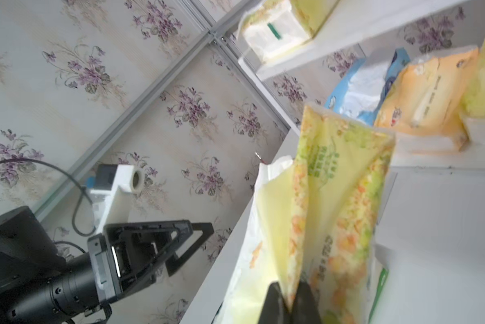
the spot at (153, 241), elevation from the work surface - 11.9 inches
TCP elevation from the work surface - 13.5 inches
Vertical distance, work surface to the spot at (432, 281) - 0.0 inches
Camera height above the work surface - 16.5 inches
